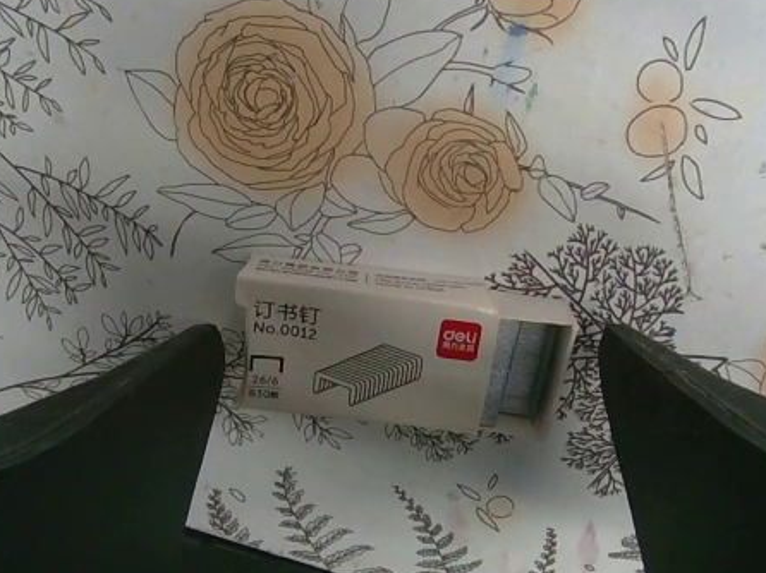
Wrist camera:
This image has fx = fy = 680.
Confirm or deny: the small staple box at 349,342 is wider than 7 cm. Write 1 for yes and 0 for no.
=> 0
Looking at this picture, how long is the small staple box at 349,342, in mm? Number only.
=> 68
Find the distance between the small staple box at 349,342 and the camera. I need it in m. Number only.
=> 0.140
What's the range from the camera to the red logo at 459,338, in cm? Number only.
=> 14.0
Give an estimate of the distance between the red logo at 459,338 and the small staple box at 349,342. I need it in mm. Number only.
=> 23
